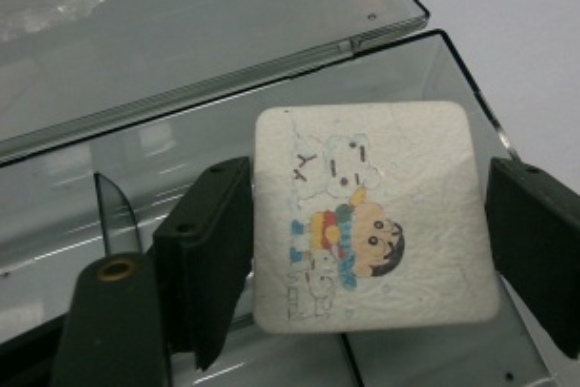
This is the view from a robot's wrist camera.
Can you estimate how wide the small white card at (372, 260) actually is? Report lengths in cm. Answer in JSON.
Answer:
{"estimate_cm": 4.8}
